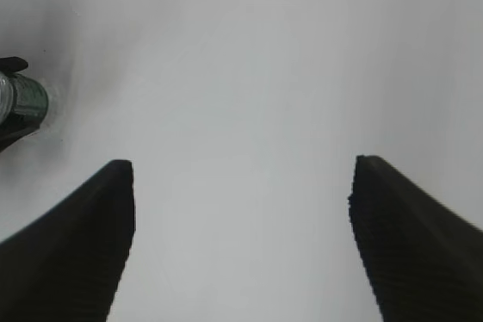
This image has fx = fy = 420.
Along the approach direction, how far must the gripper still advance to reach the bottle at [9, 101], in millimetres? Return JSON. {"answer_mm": 222}
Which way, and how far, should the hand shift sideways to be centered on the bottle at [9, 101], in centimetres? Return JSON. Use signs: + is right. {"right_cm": -18.7}
